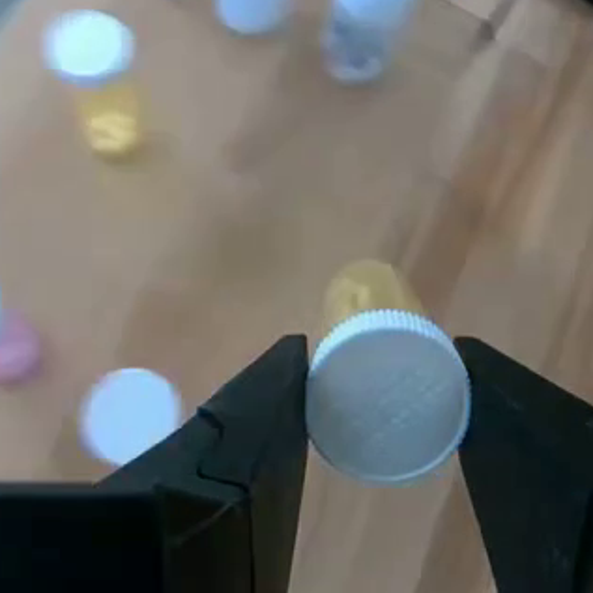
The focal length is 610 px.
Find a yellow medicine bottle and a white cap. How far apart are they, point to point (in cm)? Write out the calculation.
Yellow medicine bottle: at (88, 40), depth ≈ 20.7 cm
White cap: at (388, 384), depth ≈ 9.3 cm
Offset in the image plane ≈ 13.2 cm
Depth offset = 20.7 - 9.3 = 11.4 cm
Straight-line distance = sqrt(offset in the image plane^2 + depth offset^2) = sqrt(13.2^2 + 11.4^2) = 17.4 cm
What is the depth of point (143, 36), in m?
0.28
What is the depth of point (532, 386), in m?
0.08
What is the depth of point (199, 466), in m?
0.06
